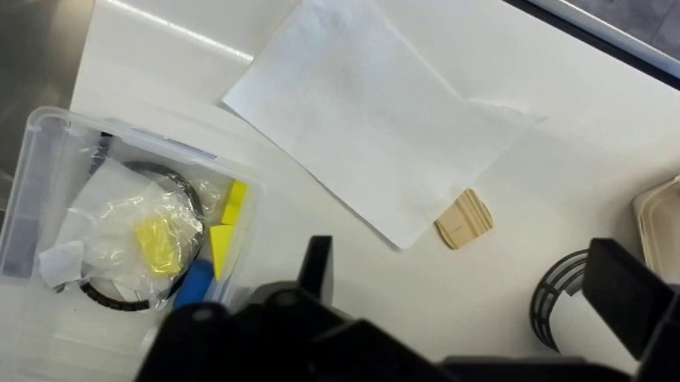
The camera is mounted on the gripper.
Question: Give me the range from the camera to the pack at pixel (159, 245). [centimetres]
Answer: It's about 52.0 centimetres away.

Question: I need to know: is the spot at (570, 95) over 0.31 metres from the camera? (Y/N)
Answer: Y

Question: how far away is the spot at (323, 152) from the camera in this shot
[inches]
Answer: Estimated at 21.1 inches.

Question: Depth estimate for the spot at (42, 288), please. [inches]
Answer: Around 21.0 inches.

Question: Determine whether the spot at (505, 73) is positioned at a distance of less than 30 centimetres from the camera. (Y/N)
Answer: N

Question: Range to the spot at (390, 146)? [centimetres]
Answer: I'd say 54.0 centimetres.

